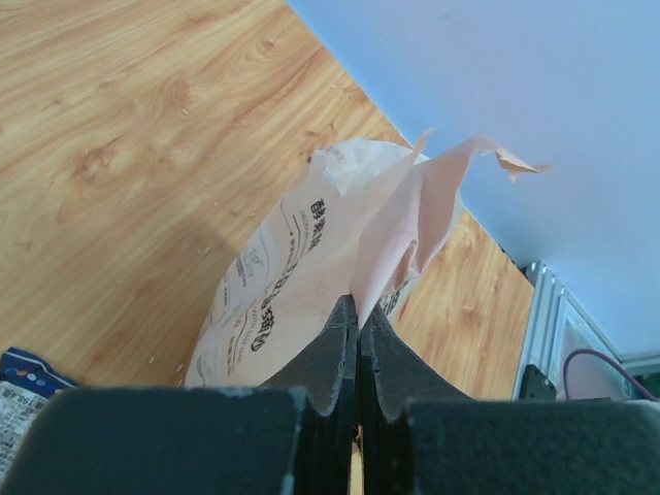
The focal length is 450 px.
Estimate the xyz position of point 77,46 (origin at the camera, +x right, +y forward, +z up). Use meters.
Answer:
(-0.224, 0.413, 0.179)

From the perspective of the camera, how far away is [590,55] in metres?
0.535

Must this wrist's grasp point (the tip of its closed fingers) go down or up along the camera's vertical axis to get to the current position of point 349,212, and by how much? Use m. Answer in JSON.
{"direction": "up", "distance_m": 0.032}

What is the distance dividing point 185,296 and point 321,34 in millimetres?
466

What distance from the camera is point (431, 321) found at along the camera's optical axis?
0.559 meters

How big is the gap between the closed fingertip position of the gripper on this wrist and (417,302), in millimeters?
422

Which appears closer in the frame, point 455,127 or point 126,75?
point 126,75

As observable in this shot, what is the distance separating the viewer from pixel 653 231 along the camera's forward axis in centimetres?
64.9

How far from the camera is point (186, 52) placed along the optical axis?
48.0cm

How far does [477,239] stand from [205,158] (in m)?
0.429

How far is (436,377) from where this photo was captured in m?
0.081

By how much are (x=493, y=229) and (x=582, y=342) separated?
25.9cm

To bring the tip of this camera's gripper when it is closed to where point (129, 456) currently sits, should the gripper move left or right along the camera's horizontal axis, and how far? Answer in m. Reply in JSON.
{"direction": "left", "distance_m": 0.024}

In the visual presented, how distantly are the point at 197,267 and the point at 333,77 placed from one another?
0.342m

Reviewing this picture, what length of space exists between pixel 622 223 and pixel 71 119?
2.402 ft

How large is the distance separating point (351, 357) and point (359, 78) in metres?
0.657

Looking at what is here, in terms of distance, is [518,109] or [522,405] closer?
[522,405]

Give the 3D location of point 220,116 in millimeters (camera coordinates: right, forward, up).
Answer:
(-114, 477, 138)

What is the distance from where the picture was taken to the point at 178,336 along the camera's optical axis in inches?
14.90

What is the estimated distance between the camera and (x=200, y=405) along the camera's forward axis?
0.110 ft

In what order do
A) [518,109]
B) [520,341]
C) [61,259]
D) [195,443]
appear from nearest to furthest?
[195,443]
[61,259]
[518,109]
[520,341]

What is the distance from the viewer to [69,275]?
0.348m

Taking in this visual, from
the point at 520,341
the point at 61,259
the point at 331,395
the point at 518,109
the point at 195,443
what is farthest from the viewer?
the point at 520,341

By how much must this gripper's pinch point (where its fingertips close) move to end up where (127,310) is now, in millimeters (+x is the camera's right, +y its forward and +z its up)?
(-169, 214, -31)

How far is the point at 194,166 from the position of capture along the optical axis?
44.0 cm

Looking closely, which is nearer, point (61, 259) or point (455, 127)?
point (61, 259)

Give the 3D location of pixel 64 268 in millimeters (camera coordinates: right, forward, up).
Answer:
(-199, 348, -16)
